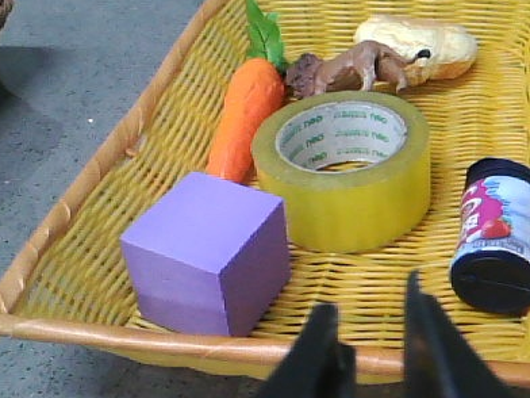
gripper aperture needed for the tape?
[A] 8.3 inches
[B] 0.9 inches
[C] 1.9 inches
[D] 4.0 inches
D
